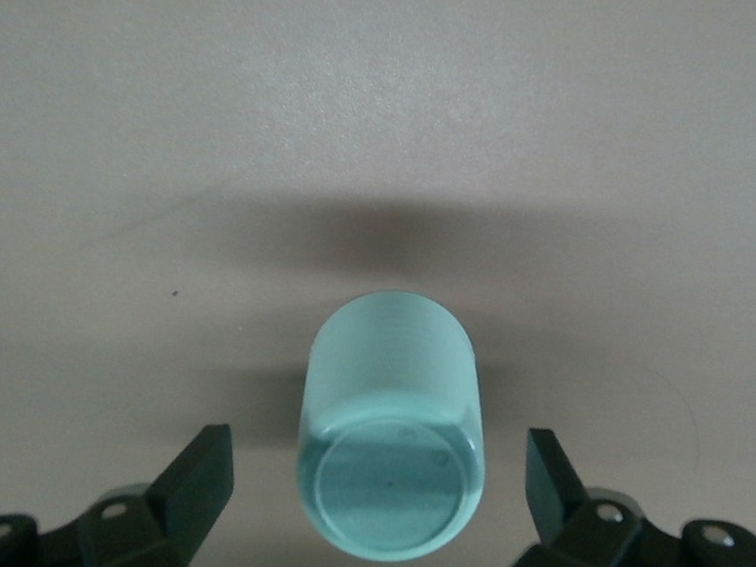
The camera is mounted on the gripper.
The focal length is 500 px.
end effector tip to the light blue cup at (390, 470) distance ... 2.6 cm
